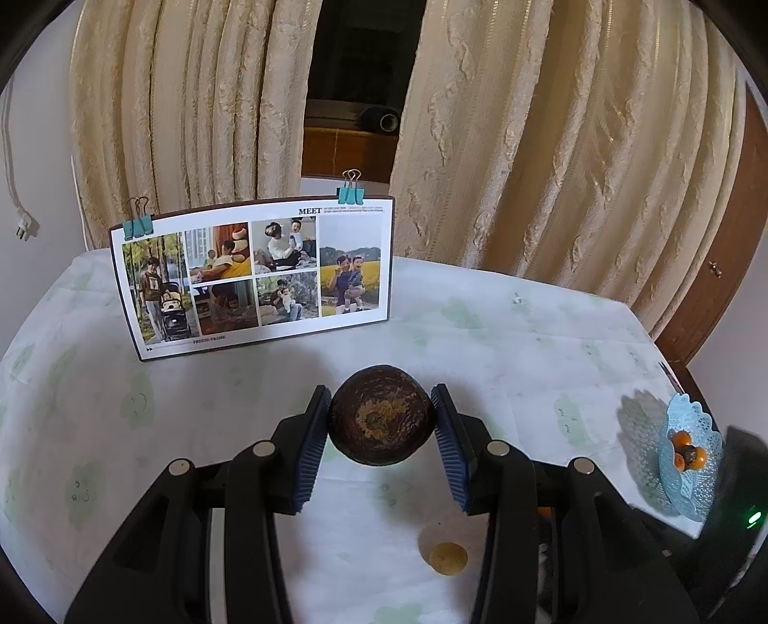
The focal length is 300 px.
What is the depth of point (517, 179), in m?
0.57
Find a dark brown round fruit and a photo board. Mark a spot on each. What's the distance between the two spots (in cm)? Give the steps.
Dark brown round fruit: pixel (382, 415), depth ≈ 10.4 cm
Photo board: pixel (254, 276), depth ≈ 26.1 cm
Gap in the image plane ≈ 14.2 cm
Depth gap = 26.1 − 10.4 = 15.7 cm
Straight-line distance = √(gap in the image plane² + depth gap²) = √(14.2² + 15.7²) = 21.2 cm
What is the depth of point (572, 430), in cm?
26.1
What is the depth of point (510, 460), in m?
0.07
